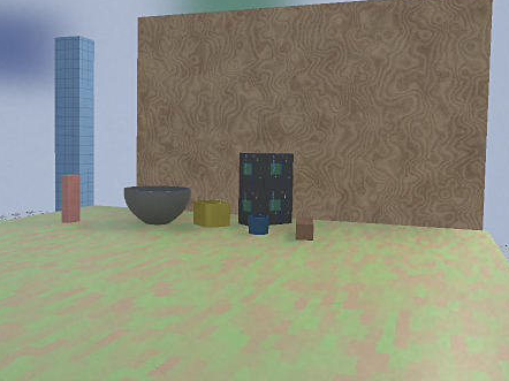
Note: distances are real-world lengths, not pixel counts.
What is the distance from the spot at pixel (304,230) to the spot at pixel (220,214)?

About 22.4 cm

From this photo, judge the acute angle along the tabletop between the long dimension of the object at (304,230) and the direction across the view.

About 85°

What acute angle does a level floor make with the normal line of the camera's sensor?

About 5°

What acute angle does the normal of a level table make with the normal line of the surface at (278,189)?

About 90°

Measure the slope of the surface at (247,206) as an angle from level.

About 90°

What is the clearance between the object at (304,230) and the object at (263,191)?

About 8.7 cm

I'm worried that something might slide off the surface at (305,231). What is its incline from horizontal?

About 90°

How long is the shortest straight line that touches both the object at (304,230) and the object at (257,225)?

About 5.6 cm

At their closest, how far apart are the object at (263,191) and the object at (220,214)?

About 2.9 cm

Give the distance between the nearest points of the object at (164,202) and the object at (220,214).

About 0.9 cm

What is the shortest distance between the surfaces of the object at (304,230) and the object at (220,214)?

About 15.2 cm

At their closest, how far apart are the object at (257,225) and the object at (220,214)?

About 8.6 cm

